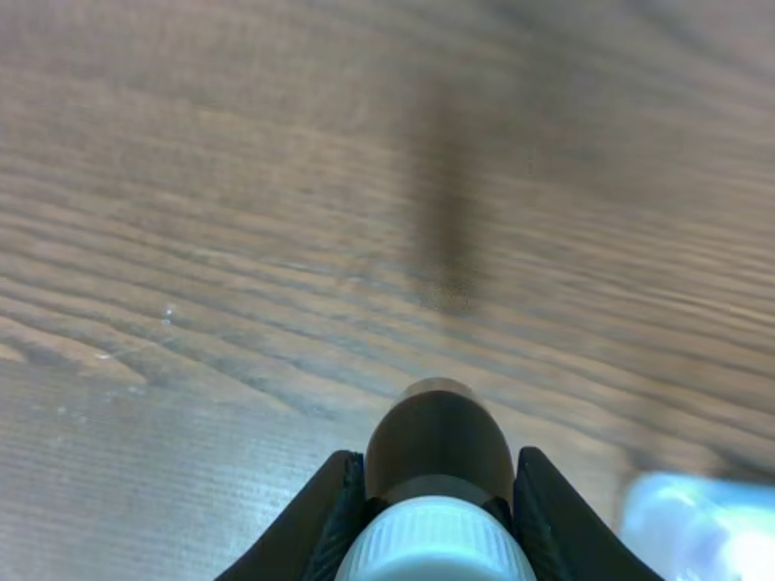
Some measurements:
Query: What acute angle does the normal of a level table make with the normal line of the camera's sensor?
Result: 3 degrees.
